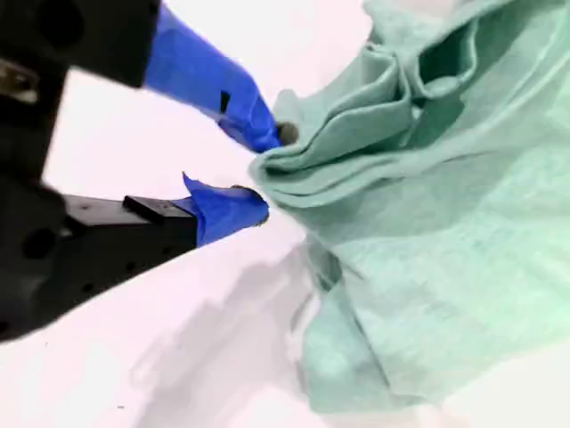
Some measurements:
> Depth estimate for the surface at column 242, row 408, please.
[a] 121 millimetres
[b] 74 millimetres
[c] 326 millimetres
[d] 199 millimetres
[d]
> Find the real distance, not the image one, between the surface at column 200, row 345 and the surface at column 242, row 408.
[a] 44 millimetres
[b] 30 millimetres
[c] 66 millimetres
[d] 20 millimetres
[a]
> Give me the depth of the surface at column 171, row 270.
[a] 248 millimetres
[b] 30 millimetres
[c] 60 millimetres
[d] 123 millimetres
[a]
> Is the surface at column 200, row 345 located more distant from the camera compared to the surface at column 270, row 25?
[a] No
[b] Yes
[a]
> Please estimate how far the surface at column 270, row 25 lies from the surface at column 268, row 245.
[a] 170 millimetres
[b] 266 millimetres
[a]
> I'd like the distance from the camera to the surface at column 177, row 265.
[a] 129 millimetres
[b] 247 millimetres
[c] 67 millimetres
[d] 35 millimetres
[b]
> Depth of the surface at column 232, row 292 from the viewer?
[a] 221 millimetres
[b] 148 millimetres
[a]
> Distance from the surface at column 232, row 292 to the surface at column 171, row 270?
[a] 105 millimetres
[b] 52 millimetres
[b]
